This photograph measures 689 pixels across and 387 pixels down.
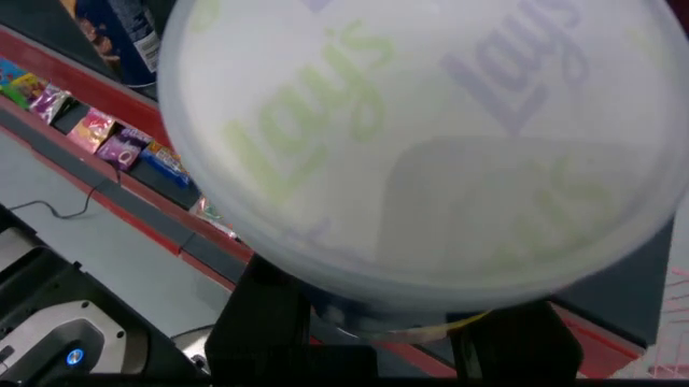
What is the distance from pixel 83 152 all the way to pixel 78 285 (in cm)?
60.8

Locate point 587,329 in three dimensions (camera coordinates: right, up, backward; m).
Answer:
(0.157, -0.087, -0.225)

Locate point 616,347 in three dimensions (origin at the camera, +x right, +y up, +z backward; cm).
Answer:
(17.3, -9.7, -22.1)

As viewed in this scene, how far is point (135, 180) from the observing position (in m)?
0.820

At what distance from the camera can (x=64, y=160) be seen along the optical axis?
4.408 ft

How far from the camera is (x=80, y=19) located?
29.3 cm

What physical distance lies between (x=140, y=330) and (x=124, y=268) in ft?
3.256

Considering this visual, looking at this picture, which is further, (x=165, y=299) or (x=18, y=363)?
(x=165, y=299)

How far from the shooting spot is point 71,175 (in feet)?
4.312

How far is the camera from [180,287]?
116.9cm

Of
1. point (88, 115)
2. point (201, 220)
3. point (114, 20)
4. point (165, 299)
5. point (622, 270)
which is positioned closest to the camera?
point (622, 270)

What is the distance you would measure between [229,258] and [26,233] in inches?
28.15

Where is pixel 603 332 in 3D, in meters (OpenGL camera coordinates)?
(0.165, -0.088, -0.222)

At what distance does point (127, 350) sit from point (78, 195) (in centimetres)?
127.4

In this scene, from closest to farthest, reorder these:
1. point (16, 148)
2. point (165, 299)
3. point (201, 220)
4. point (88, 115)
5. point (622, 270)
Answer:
point (622, 270)
point (201, 220)
point (88, 115)
point (165, 299)
point (16, 148)

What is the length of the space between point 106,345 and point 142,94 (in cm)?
26.2

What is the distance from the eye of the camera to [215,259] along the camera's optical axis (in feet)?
3.716

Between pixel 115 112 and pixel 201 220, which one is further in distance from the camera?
pixel 201 220

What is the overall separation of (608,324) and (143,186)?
0.860 meters

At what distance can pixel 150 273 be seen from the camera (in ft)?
3.939

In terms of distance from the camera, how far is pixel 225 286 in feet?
3.679

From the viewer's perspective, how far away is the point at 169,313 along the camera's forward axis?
1.138 metres

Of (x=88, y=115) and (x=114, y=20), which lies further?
(x=88, y=115)
